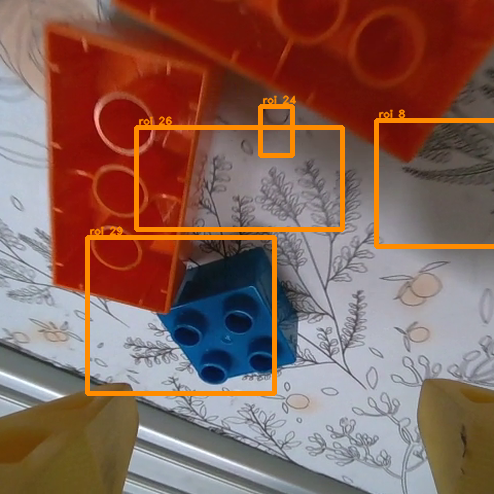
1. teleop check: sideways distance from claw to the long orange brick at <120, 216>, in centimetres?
left by 3.8
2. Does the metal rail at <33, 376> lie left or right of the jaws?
left
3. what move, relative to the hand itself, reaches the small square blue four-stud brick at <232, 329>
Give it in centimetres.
left by 1.2; up by 0.5; forward by 2.0
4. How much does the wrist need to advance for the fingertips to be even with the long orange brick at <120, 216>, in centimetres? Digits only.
2.2
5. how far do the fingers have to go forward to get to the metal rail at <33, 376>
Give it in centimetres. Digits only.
5.2
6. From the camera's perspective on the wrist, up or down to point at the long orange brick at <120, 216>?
up
